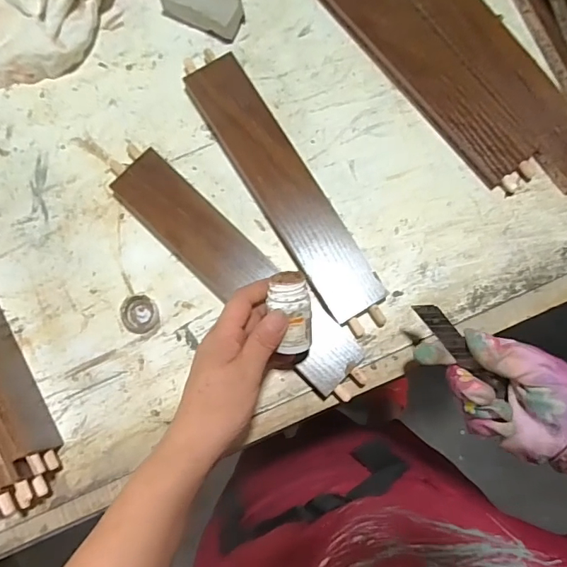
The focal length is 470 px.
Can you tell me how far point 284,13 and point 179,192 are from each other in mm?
205

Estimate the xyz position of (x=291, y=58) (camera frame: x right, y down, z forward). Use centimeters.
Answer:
(0.9, -20.4, 46.3)

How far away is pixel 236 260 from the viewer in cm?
40.4

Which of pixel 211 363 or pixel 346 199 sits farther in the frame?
pixel 346 199

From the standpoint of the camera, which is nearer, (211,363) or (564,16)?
(211,363)

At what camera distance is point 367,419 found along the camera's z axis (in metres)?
1.24

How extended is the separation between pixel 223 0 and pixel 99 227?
0.23 metres

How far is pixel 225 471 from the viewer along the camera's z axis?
0.88 m

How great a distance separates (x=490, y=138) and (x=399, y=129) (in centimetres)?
8.0

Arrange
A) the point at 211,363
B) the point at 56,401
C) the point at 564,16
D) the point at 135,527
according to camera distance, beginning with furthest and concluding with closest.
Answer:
the point at 564,16
the point at 56,401
the point at 211,363
the point at 135,527

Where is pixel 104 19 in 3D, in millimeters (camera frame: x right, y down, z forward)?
(-163, -238, 476)

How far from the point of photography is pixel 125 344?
0.40 meters

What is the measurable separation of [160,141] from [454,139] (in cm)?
26.2

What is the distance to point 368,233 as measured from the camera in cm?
42.0

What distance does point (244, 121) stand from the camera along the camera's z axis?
16.89 inches

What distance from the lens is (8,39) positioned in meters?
0.46

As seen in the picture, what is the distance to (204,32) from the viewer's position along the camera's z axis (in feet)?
1.53

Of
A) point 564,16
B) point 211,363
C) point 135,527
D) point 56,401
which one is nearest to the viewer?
point 135,527

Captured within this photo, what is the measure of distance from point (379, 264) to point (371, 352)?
0.08 metres

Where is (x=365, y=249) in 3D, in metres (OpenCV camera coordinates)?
(0.073, -0.028, 0.416)

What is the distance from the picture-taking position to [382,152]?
0.44 meters

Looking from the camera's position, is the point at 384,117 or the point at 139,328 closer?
the point at 139,328

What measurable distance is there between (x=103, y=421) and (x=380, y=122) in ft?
1.18
